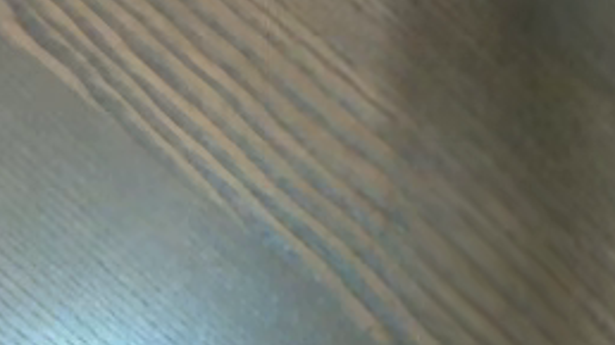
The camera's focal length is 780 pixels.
the spot at pixel (322, 243) range from camera (millimetres): 328
the spot at pixel (129, 189)–the spot at pixel (499, 248) distance (millimetres): 156
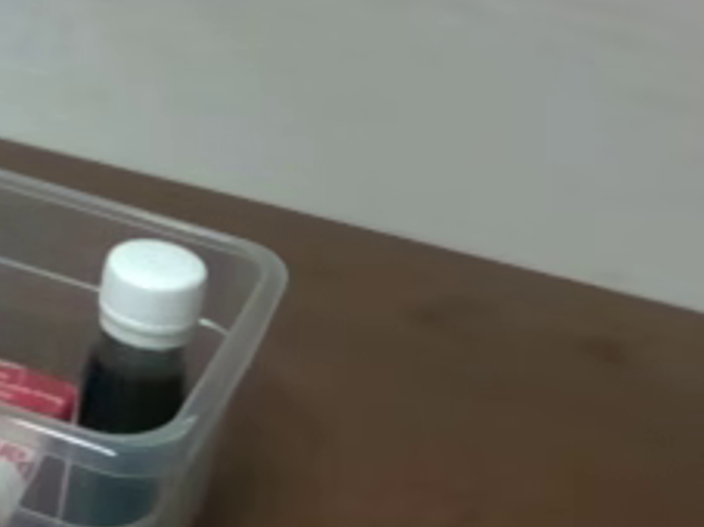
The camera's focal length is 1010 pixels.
the spot at pixel (432, 478) range from camera (millimetres): 417
the spot at pixel (432, 478)–the spot at pixel (414, 382) distance (millimetres): 69
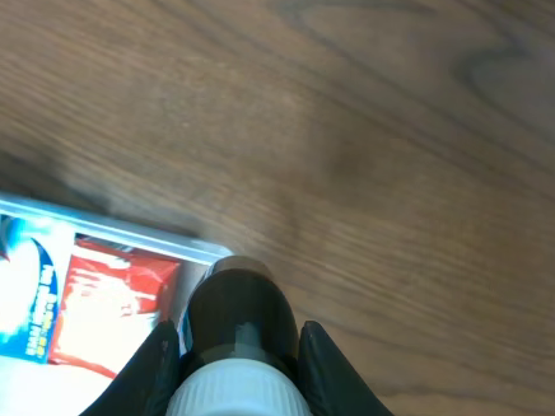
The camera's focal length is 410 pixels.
the spot at pixel (227, 224) range from camera (millimetres): 300
the spot at pixel (260, 344)–the spot at pixel (453, 372) distance (millimetres): 279
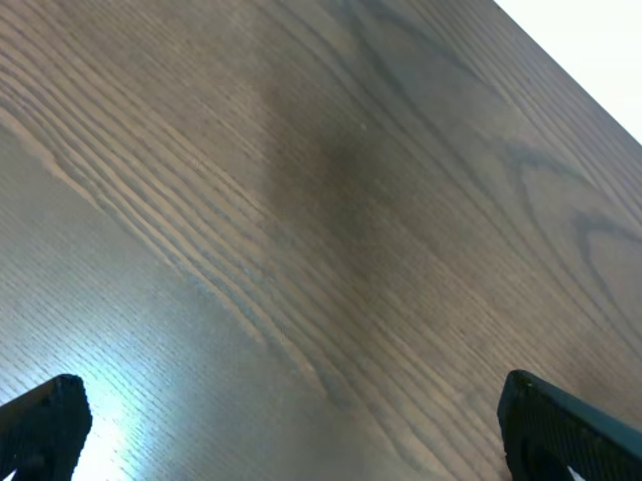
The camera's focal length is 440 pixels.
the spot at pixel (430, 350) range from camera (millimetres): 357
the spot at pixel (397, 40)–the spot at pixel (155, 420) distance (millimetres): 356
